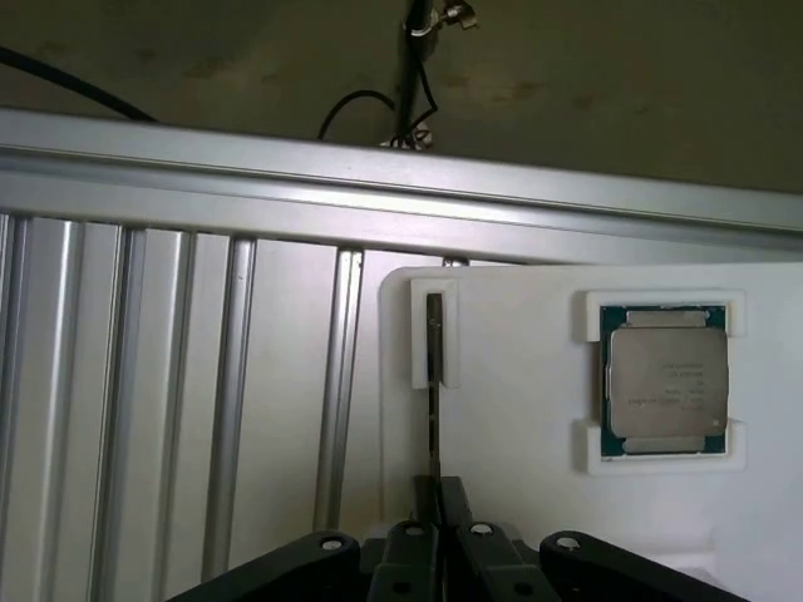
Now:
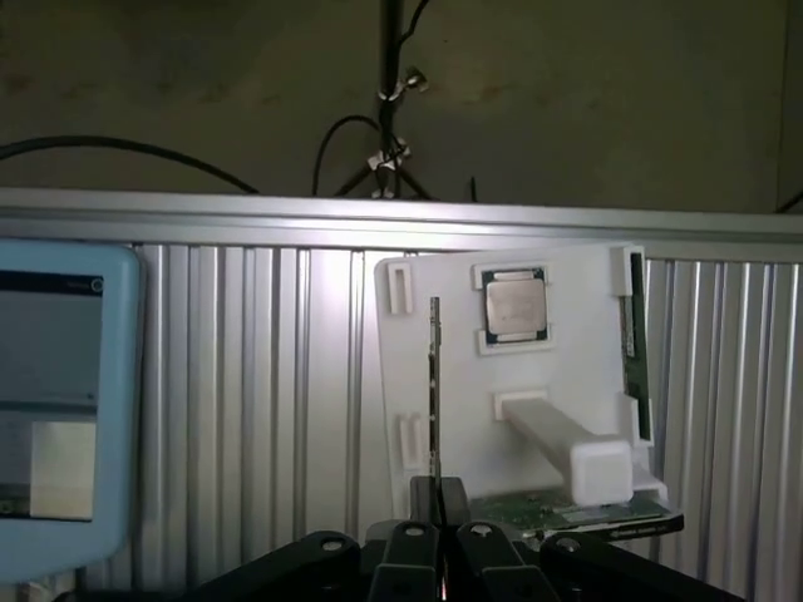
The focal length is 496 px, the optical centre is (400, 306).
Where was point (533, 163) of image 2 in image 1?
hidden
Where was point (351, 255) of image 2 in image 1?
[339, 256]
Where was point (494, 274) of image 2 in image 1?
[627, 312]
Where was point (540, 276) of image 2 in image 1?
[716, 322]
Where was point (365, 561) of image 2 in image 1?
on the gripper
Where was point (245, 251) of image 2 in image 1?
[128, 235]
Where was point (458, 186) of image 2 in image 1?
hidden
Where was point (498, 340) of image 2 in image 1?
[626, 449]
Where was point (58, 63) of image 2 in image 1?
[24, 19]
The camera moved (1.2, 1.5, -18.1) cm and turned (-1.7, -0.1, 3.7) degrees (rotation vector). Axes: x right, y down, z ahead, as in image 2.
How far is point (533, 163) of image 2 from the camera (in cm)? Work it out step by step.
Same point in image 1: hidden, so can't triangulate
Depth ≈ 122.8 cm
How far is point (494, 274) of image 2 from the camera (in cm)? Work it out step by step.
Same point in image 1: (627, 312)
Lens distortion: small
Without the rotation = (627, 312) rotated by (1.7, 0.1, -3.7) degrees = (628, 283)
Shift in x = 628 − 494 = 134 px
Pixels from centre = 628 − 400 = 228 px
Depth = (focal length × move right − pixels from centre × move ahead) ÷ shift = (496 × 1.2 − 228 × (-18.1)) ÷ 134 = (595.2 − (-4126.8)) ÷ 134 = 4722 ÷ 134 = 35.2 cm
